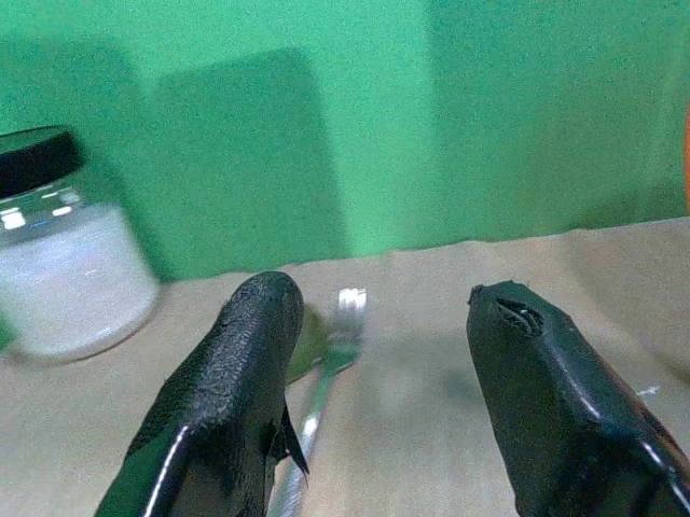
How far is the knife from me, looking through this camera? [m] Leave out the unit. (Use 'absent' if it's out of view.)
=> absent
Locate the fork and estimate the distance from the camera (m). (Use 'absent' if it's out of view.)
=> 333,341, 0.309 m
